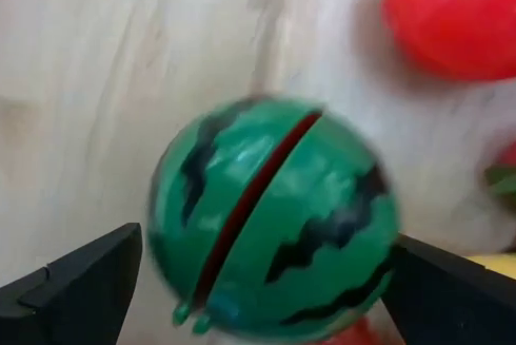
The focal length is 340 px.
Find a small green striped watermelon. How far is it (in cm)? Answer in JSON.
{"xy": [274, 218], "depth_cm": 6.8}
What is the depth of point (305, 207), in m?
0.067
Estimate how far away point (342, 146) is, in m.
0.075
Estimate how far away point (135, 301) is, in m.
0.126
